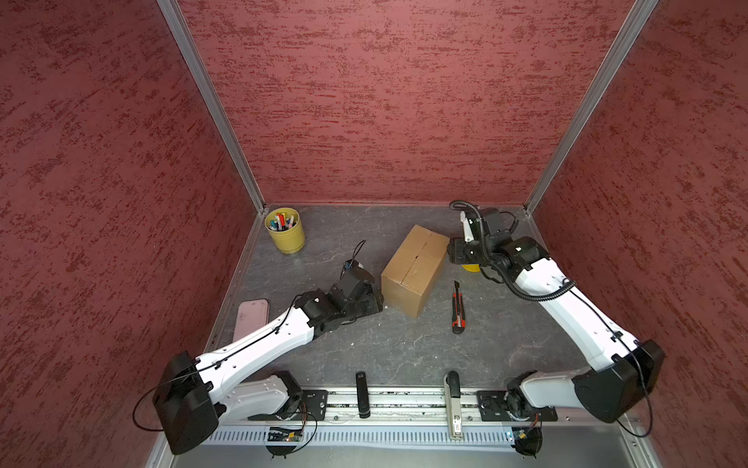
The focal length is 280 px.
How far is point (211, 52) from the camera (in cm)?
80.3
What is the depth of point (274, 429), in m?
0.738
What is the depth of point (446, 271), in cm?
102.9
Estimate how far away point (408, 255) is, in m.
0.878
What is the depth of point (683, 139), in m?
0.636
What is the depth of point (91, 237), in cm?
54.3
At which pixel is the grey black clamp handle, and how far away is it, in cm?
(452, 379), 74.9 cm
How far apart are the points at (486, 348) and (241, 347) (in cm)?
69.8
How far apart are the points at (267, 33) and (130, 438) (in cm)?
104.2
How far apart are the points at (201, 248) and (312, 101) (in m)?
0.577
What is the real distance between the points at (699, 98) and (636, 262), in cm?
39.7
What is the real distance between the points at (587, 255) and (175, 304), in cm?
125.8
